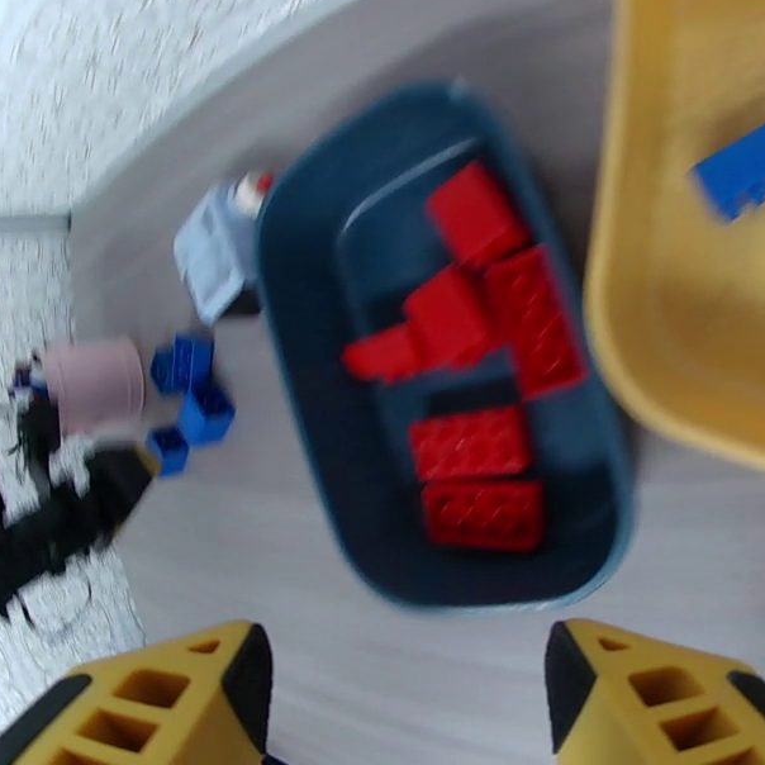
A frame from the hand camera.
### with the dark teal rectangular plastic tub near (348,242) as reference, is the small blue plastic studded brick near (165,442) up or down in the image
Down.

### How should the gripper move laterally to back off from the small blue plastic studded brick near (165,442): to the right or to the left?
Right.

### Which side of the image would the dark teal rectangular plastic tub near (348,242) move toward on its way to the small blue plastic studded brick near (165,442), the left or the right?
Left.

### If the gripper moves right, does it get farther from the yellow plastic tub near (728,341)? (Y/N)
N.

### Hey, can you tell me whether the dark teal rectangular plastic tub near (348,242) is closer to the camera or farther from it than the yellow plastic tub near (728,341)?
Farther.

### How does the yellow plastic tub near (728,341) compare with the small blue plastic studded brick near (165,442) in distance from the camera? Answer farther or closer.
Closer.

